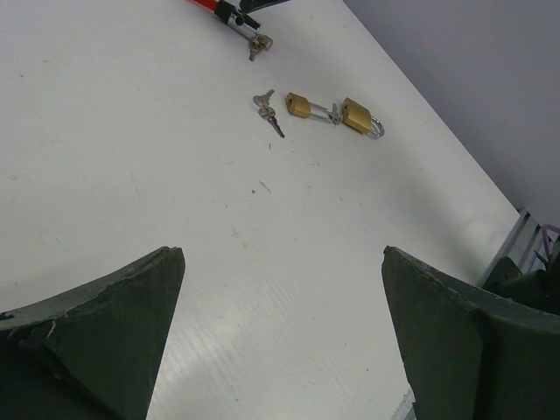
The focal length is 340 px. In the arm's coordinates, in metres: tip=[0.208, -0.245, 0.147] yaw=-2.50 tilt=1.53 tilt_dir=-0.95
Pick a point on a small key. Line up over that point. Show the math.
Small key: pixel (267, 113)
Going straight down, the gripper lands at: (190, 333)
Offset right in the picture ≈ 0.041 m
Offset up in the picture ≈ 0.255 m
Picture right, in the arm's axes = (cos(yaw), sin(yaw)) = (cos(-2.50), sin(-2.50)) = (-0.801, -0.598)
Picture up, in the arm's axes = (-sin(yaw), cos(yaw)) = (0.598, -0.801)
Move = offset right × picture right + offset up × picture up = 0.041 × (-0.801, -0.598) + 0.255 × (0.598, -0.801) = (0.120, -0.229) m
New position = tip + move = (0.208, -0.245) + (0.120, -0.229) = (0.328, -0.474) m
Length of the move = √(0.120² + (-0.229)²) = 0.259 m
Lined up to begin with (within 0.02 m)? 0.259 ≥ 0.02, so no
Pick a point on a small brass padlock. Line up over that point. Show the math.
Small brass padlock: pixel (356, 115)
Going straight down, the gripper lands at: (190, 333)
Offset right in the picture ≈ 0.167 m
Offset up in the picture ≈ 0.314 m
Picture right, in the arm's axes = (cos(yaw), sin(yaw)) = (cos(-2.50), sin(-2.50)) = (-0.801, -0.598)
Picture up, in the arm's axes = (-sin(yaw), cos(yaw)) = (0.598, -0.801)
Move = offset right × picture right + offset up × picture up = 0.167 × (-0.801, -0.598) + 0.314 × (0.598, -0.801) = (0.054, -0.351) m
New position = tip + move = (0.208, -0.245) + (0.054, -0.351) = (0.262, -0.596) m
Length of the move = √(0.054² + (-0.351)²) = 0.355 m
Lined up to begin with (within 0.02 m)? 0.355 ≥ 0.02, so no
